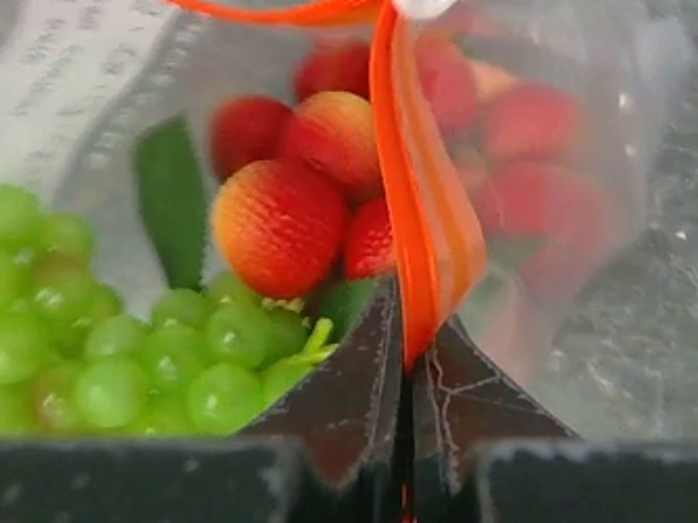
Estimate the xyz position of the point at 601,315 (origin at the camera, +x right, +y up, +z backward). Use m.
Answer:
(0.118, -0.025, -0.376)

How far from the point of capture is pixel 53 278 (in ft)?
0.741

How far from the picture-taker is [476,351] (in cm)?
10.6

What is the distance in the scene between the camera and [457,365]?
0.330 feet

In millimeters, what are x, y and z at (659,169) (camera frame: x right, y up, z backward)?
(147, 43, -371)

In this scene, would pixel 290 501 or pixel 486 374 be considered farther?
pixel 486 374

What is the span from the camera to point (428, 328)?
0.379 feet

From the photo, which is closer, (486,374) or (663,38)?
(486,374)

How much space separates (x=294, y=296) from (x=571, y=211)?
187 mm

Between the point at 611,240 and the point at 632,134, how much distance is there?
5.1 cm

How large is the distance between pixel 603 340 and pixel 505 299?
0.050 meters

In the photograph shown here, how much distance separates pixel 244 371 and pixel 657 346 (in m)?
0.230

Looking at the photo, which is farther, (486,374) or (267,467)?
(486,374)

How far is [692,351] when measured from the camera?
14.58 inches

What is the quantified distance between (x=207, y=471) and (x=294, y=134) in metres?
0.212

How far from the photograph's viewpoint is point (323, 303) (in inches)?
9.14

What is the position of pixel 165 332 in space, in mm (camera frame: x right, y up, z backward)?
(-48, -18, -224)

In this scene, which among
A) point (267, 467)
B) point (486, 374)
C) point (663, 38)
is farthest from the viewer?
point (663, 38)

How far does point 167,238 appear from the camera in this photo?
0.796ft

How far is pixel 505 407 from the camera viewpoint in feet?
0.288

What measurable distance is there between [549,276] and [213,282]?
192mm

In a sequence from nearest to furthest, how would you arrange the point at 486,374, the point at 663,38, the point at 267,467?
the point at 267,467 < the point at 486,374 < the point at 663,38

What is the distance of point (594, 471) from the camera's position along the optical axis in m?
0.034
